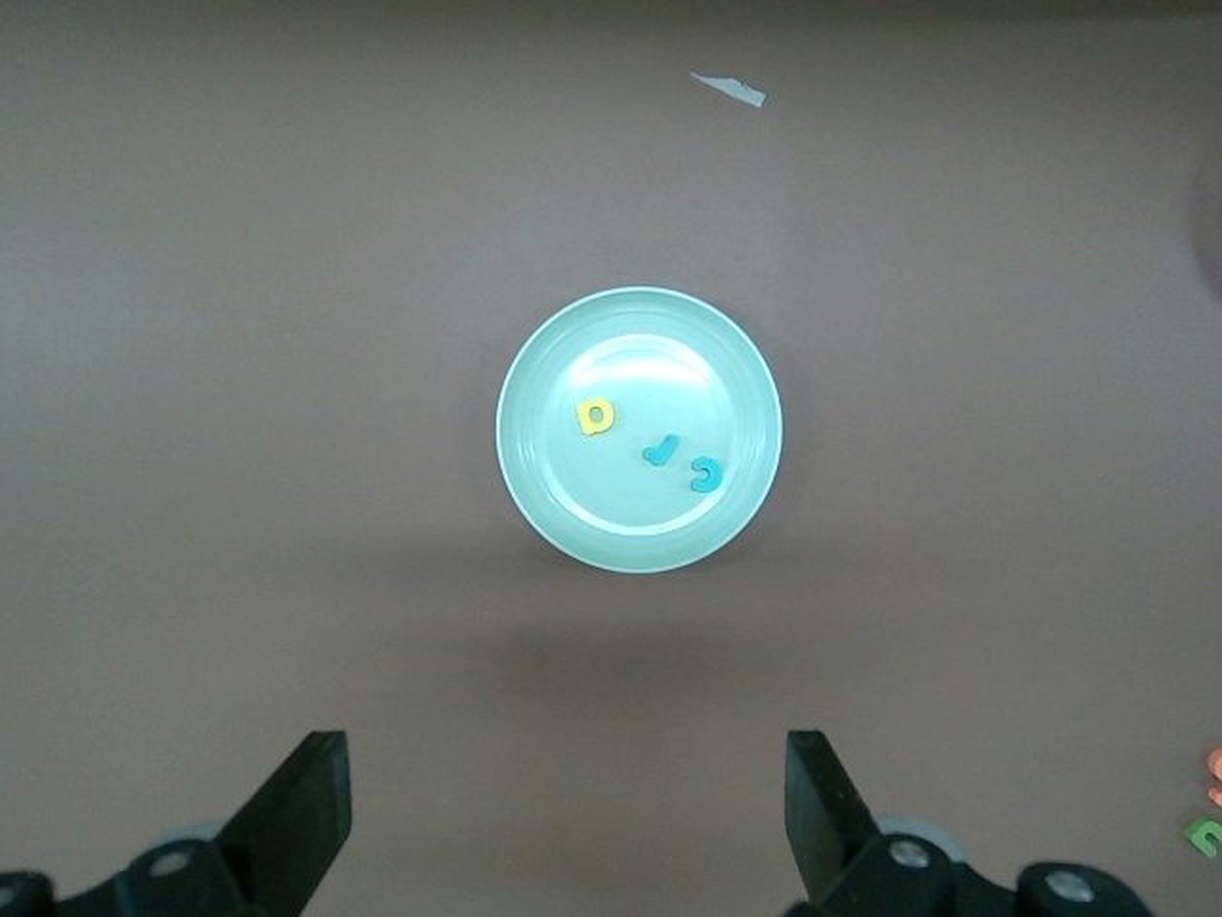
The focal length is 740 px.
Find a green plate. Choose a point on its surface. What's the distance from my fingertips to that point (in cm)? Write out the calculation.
Where the fingertips would meet: at (570, 747), depth ≈ 16.4 cm
Green plate: at (631, 365), depth ≈ 52.7 cm
Forward = object depth − fingertip depth = 52.7 − 16.4 = 36.3 cm
Right of the fingertips ≈ 2.0 cm
Down from the fingertips ≈ -13.4 cm
Total distance = √(forward² + right² + down²) = √(36.3² + 2.0² + (-13.4)²) = 38.7 cm
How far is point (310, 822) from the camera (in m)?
0.13
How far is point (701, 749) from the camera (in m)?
0.55
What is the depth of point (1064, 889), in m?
0.09
